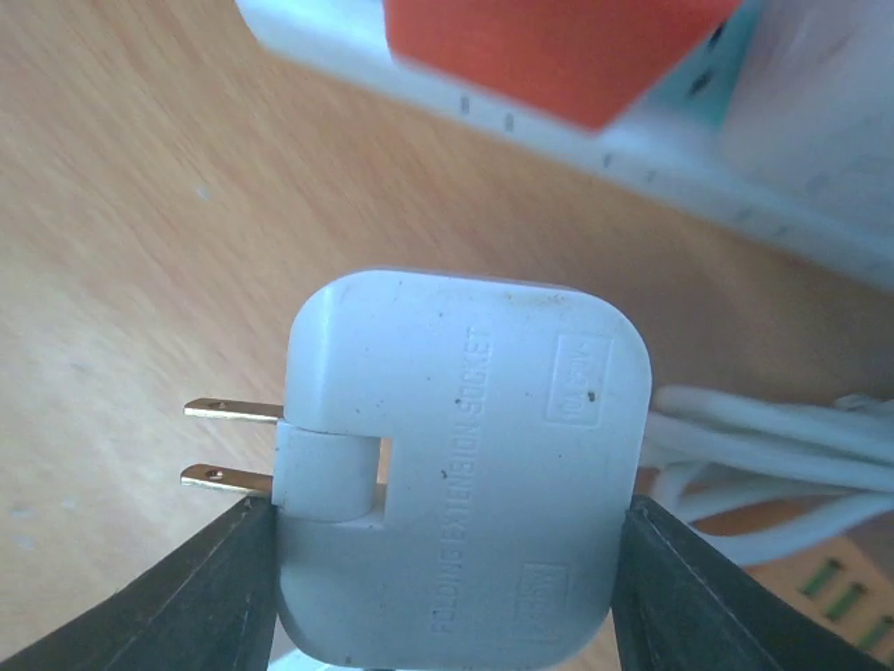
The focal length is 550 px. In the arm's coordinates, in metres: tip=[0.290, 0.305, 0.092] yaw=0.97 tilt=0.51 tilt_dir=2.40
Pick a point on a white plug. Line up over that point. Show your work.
White plug: at (507, 390)
Spot straight below the gripper: (446, 526)
Offset right in the picture ≈ 0.007 m
Offset up in the picture ≈ 0.024 m
Picture right, in the arm's axes = (cos(yaw), sin(yaw)) = (cos(0.97), sin(0.97)) = (0.565, 0.825)
Picture up, in the arm's axes = (-sin(yaw), cos(yaw)) = (-0.825, 0.565)
Move = offset right * picture right + offset up * picture up = 0.007 * (0.565, 0.825) + 0.024 * (-0.825, 0.565) = (-0.016, 0.019) m
Target = tip + move = (0.290, 0.305) + (-0.016, 0.019) = (0.274, 0.324) m
Distance to move = sqrt((-0.016)^2 + 0.019^2) = 0.025 m
Lined up before moving (within 0.02 m)? 0.025 >= 0.02, so no
